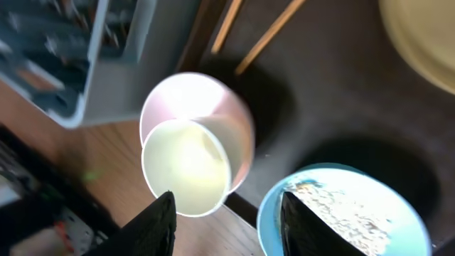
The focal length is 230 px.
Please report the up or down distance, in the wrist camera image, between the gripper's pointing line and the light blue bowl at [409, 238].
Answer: 81 millimetres down
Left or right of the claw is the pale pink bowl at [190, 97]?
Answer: Left
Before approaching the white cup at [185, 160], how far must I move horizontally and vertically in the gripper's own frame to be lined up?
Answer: 34 millimetres to the left, 36 millimetres down
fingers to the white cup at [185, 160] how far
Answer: Approximately 106 millimetres
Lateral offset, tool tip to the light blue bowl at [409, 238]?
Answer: 143 millimetres to the right
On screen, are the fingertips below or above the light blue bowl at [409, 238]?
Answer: Above
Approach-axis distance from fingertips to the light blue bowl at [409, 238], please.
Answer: Approximately 55 millimetres
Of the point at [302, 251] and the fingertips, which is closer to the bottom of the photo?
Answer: The point at [302, 251]
